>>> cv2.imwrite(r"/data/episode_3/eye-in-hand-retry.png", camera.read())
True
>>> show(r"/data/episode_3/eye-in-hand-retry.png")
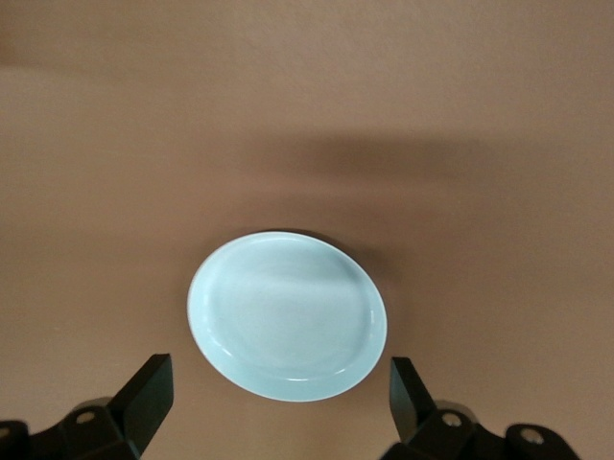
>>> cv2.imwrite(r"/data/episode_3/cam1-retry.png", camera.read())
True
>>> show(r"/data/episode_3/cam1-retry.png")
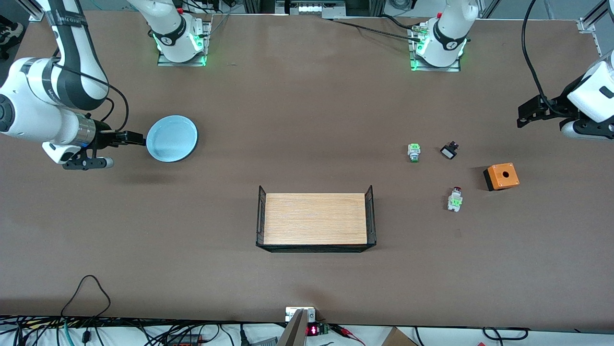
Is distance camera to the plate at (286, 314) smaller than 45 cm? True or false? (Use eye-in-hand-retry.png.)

true

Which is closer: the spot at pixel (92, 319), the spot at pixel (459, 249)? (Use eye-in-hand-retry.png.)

the spot at pixel (459, 249)

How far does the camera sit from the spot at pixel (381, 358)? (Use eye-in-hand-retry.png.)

about 37 cm

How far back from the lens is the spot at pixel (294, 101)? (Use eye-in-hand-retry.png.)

about 29 cm

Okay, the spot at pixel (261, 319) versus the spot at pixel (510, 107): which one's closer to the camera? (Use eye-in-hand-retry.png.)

the spot at pixel (510, 107)

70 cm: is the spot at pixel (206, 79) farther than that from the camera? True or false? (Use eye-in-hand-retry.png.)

false

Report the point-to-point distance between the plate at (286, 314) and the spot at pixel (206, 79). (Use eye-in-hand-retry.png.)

about 22 cm

